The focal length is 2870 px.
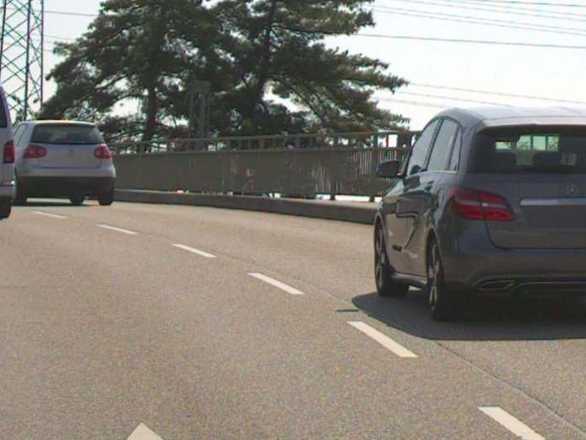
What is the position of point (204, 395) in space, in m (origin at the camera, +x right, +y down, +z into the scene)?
(-0.47, 0.93, 15.27)

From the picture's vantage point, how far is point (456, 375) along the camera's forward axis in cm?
1650

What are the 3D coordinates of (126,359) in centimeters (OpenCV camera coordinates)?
(-101, 84, 1749)

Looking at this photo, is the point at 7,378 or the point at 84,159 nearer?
the point at 7,378

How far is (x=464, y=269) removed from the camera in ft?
66.6

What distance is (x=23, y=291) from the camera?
76.5ft

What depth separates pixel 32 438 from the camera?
43.3 feet

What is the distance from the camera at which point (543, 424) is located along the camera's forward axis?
1394 centimetres

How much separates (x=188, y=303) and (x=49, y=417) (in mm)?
8093

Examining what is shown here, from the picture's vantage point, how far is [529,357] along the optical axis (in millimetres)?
17798

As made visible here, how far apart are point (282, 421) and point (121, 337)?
196 inches

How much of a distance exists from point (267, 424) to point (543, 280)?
5.75 metres

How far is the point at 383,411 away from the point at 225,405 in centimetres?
81

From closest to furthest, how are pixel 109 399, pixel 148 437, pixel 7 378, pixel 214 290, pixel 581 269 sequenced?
pixel 148 437 → pixel 109 399 → pixel 7 378 → pixel 581 269 → pixel 214 290

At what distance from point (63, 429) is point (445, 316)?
740cm

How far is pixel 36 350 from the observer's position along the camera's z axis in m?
18.2

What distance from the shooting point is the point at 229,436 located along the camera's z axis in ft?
44.2

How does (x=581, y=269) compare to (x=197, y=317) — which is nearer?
(x=581, y=269)

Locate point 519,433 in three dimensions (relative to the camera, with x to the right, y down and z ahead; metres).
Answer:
(1.07, 1.00, 13.60)

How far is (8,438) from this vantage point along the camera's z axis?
13345mm

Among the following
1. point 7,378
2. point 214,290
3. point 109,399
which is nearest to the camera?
point 109,399

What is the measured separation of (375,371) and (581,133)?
349 cm

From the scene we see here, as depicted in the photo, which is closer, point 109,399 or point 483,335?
point 109,399
